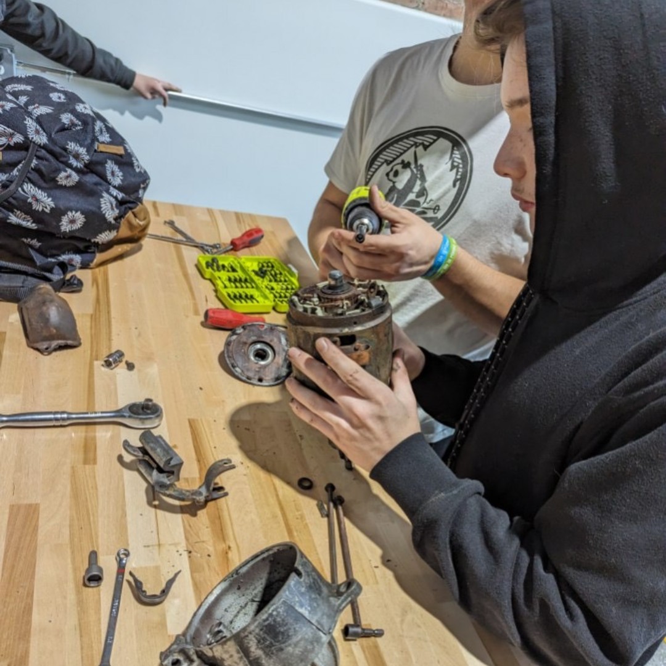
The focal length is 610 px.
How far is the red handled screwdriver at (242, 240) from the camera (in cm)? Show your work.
Edges: (225, 251), (263, 231)
True size parallel to the image plane ~ 13.0 cm
Size in the image = sqrt((263 - 225)**2 + (251 - 231)**2) = 43 px
Depth = focal length * true size / size in the image = 610 * 13.0 / 43 = 184.4 cm
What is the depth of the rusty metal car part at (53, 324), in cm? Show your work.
Edges: (39, 284), (56, 351)
True size parallel to the image plane ~ 13.9 cm
Size in the image = sqrt((56 - 39)**2 + (351 - 284)**2) = 69 px
Depth = focal length * true size / size in the image = 610 * 13.9 / 69 = 122.9 cm
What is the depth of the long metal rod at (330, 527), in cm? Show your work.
Edges: (329, 483), (333, 585)
True size parallel to the image plane ~ 15.8 cm
Size in the image = sqrt((333 - 329)**2 + (585 - 483)**2) = 102 px
Depth = focal length * true size / size in the image = 610 * 15.8 / 102 = 94.5 cm
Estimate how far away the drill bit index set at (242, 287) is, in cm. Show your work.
Edges: (201, 275), (298, 279)
True size parallel to the image plane ~ 25.5 cm
Size in the image = sqrt((298 - 201)**2 + (279 - 275)**2) = 97 px
Depth = focal length * true size / size in the image = 610 * 25.5 / 97 = 160.4 cm
